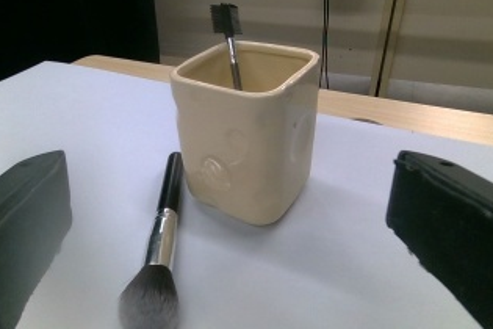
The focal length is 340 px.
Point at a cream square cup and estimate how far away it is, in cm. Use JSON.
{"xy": [246, 129], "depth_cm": 19.8}
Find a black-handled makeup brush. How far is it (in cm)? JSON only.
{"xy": [149, 296], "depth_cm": 18.4}
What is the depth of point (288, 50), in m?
0.241
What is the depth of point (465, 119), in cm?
36.8
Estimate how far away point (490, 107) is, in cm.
123.5
